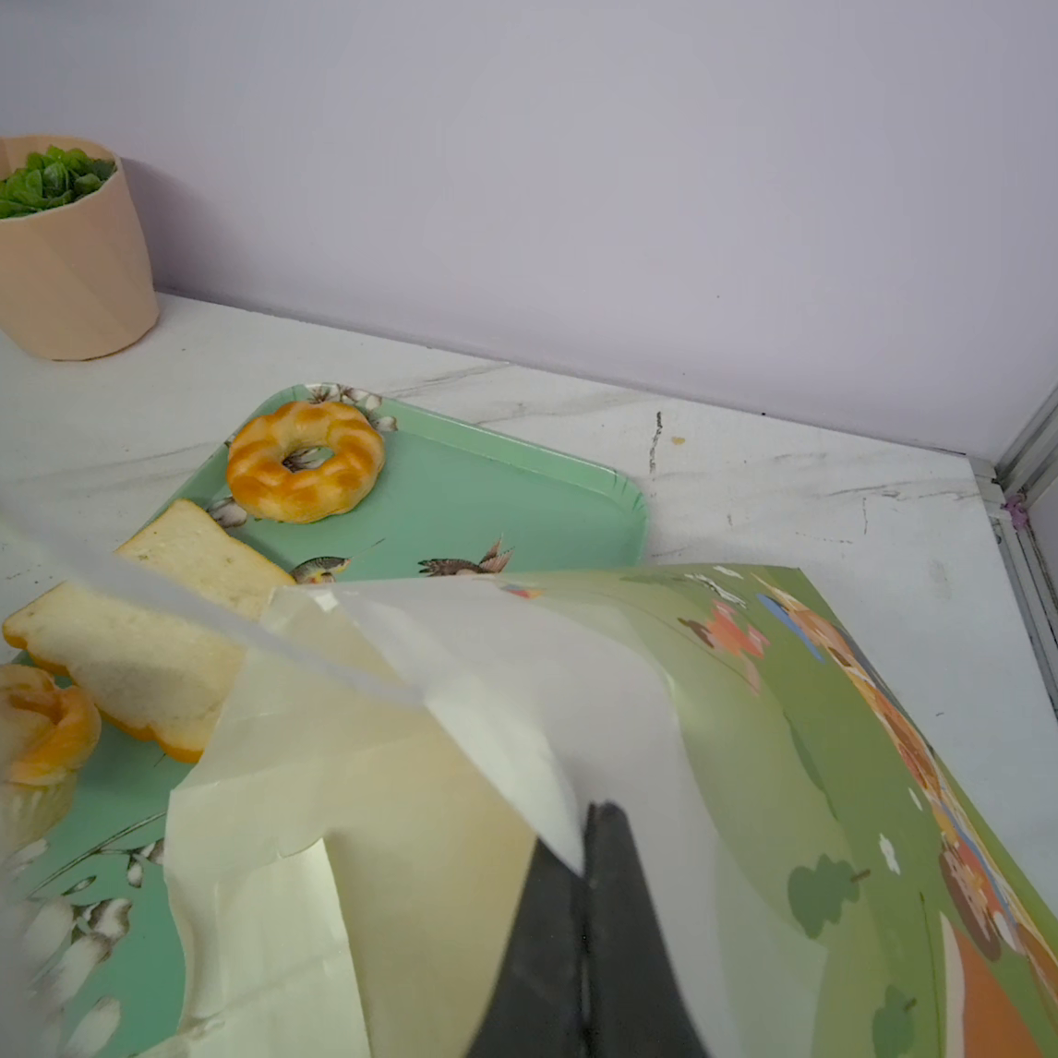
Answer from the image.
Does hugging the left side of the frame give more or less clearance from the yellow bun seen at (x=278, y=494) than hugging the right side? less
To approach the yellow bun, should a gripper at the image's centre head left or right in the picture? left
